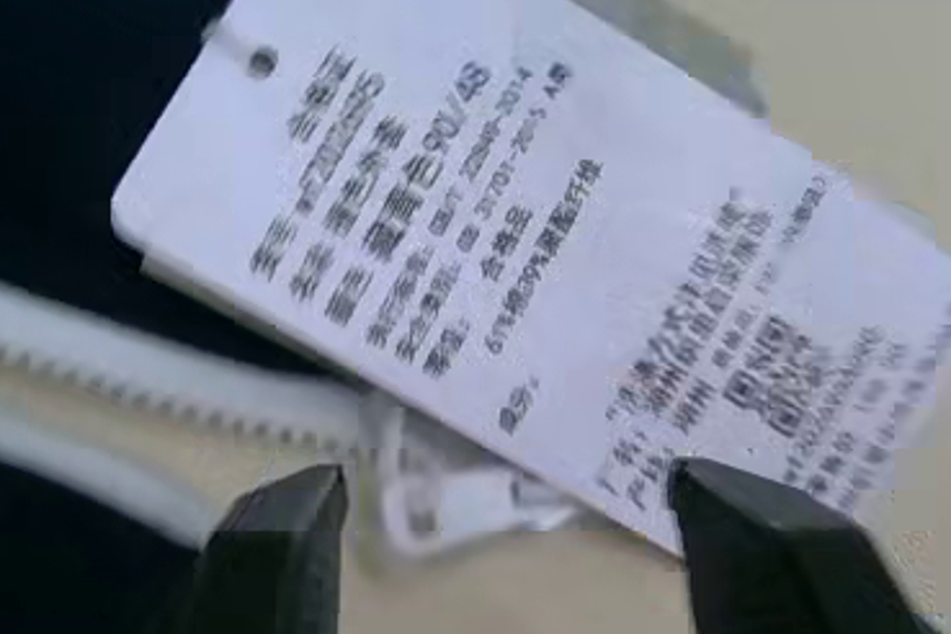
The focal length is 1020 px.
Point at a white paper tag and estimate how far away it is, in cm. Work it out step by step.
Pixel: (472, 194)
Endpoints: (214, 40), (889, 458)
Size in the image = sqrt((889 - 214)^2 + (458 - 40)^2) = 794 px
True size ≈ 11.3 cm
Depth = focal length * true size / size in the image = 1020 * 11.3 / 794 = 14.5 cm
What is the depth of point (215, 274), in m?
0.134
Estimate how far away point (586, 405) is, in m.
0.141
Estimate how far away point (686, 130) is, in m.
0.145
